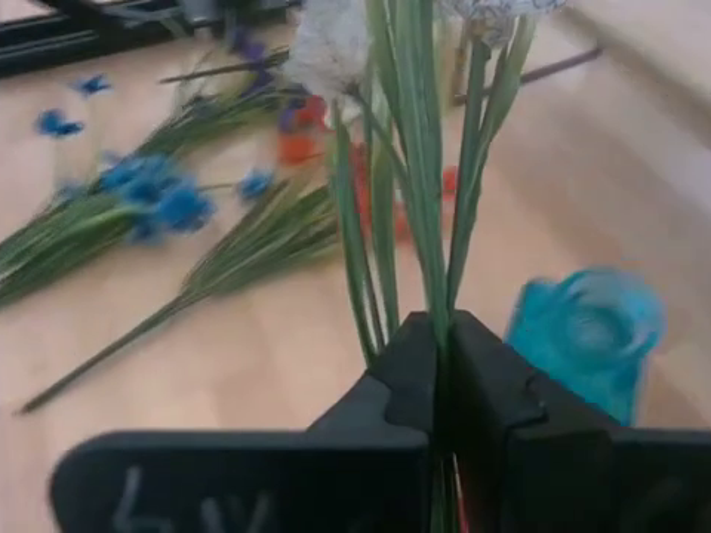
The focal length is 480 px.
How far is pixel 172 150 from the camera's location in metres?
0.43

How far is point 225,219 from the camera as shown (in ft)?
1.29

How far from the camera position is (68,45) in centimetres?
50.4

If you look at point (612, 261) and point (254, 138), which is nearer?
point (612, 261)

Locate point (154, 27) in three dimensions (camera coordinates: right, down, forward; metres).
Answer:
(-0.213, -0.254, 0.522)

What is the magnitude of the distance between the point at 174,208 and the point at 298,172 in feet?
0.32

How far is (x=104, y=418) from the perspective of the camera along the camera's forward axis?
0.30 m

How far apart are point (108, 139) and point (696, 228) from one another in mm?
522

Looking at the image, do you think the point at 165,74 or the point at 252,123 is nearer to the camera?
the point at 252,123

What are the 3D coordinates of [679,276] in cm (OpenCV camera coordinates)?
(25.5, 0.8, 36.4)

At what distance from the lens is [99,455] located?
0.114 ft

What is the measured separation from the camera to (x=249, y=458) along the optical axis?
0.04 meters

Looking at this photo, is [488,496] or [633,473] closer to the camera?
[633,473]

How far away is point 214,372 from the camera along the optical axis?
1.048ft

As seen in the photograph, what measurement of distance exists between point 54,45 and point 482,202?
0.46 m

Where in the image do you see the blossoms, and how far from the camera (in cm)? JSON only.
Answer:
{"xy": [332, 46], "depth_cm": 11.3}

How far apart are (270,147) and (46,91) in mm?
240

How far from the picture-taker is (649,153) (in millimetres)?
443
